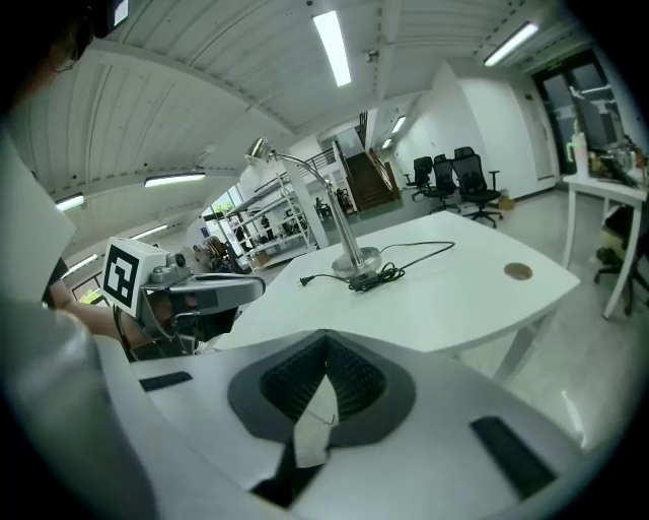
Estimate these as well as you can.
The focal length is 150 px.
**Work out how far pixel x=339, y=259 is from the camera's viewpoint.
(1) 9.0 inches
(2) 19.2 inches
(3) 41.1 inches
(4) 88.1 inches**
2

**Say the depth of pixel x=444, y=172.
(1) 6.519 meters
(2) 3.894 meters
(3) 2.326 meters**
3

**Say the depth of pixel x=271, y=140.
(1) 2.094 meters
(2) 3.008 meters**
2

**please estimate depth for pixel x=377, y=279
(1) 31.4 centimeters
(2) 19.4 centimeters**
1

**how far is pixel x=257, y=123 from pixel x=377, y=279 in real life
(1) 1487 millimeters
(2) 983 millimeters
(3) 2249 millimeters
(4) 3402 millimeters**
4

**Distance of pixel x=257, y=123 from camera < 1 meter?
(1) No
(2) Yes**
1

